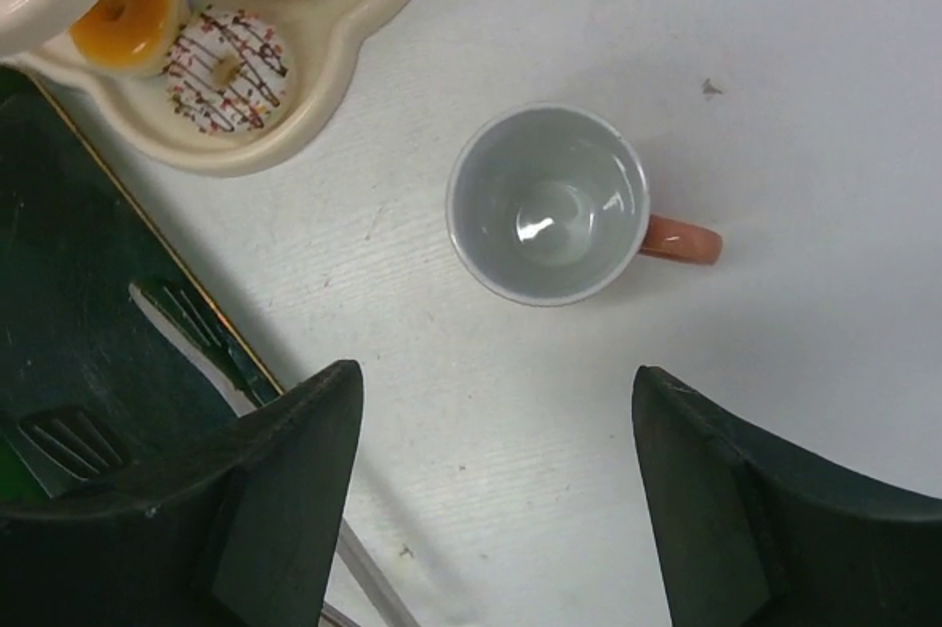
Along the line the hand is pointing, how far ahead of the fingertips does the dark green tray at (x=80, y=346) lie? Write numbers in words.
Answer: One hundred forty millimetres
left or right for the sprinkled donut at (x=229, y=59)
Answer: Left
does the tool need to go right to center on the dark green tray at (x=80, y=346)
Answer: No
Estimate how much forward motion is left before the fingertips draw level with the sprinkled donut at (x=229, y=59). Write numbers in words.
Answer: Two hundred thirty millimetres
